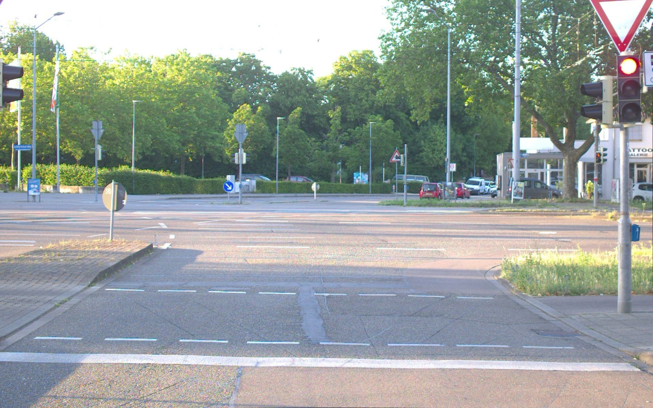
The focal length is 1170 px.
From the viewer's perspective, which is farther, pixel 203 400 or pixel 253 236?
pixel 253 236

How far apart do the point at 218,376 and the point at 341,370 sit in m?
1.09

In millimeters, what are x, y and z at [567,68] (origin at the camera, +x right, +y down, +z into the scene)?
(13549, -7290, 64843)

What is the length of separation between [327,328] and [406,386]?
3.47 metres

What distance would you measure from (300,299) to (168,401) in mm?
7138

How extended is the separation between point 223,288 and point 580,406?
8586 mm

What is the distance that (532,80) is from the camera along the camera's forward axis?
73255 mm

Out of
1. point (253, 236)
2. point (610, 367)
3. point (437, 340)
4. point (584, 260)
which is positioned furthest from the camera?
point (253, 236)

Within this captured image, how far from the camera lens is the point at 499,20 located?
65003 mm

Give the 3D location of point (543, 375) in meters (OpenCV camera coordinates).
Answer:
(1.83, 1.46, 9.71)

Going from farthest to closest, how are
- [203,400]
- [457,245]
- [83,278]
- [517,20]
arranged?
[517,20], [457,245], [83,278], [203,400]

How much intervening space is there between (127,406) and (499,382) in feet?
9.99

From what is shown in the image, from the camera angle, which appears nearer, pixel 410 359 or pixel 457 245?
pixel 410 359

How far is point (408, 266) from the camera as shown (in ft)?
69.2

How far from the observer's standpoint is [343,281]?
1794cm

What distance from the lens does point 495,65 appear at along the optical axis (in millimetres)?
69950

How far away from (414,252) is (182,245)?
196 inches

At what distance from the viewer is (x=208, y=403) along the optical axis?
8265mm

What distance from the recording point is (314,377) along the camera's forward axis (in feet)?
31.1

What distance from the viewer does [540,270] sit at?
1895 cm

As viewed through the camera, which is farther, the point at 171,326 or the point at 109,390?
the point at 171,326

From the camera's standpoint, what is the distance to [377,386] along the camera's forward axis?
9096mm

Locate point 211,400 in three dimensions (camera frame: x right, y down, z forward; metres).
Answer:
(-0.82, 1.44, 8.42)
